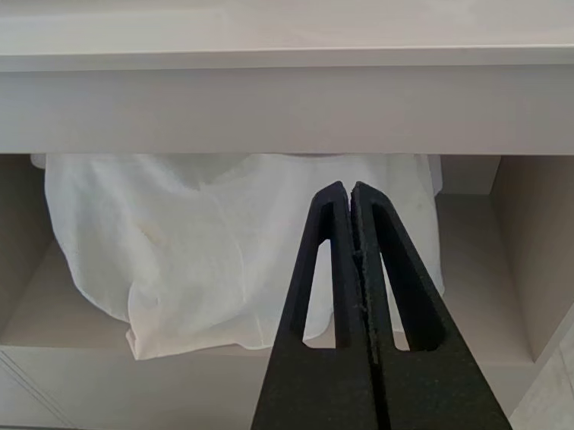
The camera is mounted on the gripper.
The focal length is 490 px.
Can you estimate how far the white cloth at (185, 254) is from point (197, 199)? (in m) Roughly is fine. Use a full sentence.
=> The 3D distance between point (197, 199) and the white cloth at (185, 254) comes to 0.10 meters.
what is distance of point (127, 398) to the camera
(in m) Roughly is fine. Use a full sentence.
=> Point (127, 398) sits 0.90 meters from the camera.
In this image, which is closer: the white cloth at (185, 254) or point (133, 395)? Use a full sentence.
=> In the comparison between the white cloth at (185, 254) and point (133, 395), the closer to the camera is the white cloth at (185, 254).
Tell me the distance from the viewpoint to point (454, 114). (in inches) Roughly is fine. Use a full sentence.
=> Point (454, 114) is at a depth of 15 inches.
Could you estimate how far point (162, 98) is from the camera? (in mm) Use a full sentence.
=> Relative to the camera, point (162, 98) sits at a depth of 394 millimeters.
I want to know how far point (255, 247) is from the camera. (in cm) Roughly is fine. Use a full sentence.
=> In this image, the depth of point (255, 247) is roughly 64 centimeters.
